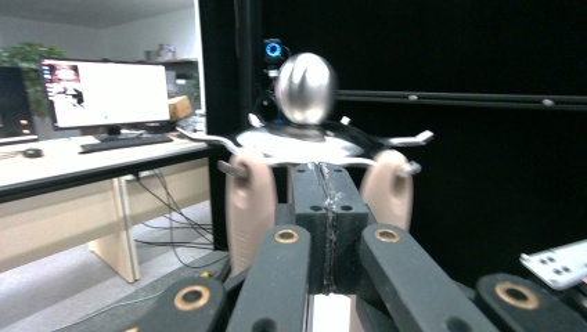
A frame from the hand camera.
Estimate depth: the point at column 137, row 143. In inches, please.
Around 61 in.
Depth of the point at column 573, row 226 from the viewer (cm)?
89 cm, roughly.
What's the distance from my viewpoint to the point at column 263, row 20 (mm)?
The camera is 1317 mm from the point at column 263, row 20.
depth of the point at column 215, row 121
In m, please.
Around 1.35 m.
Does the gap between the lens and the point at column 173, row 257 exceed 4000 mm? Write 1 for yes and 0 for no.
0
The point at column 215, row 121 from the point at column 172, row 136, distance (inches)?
22 in or so.
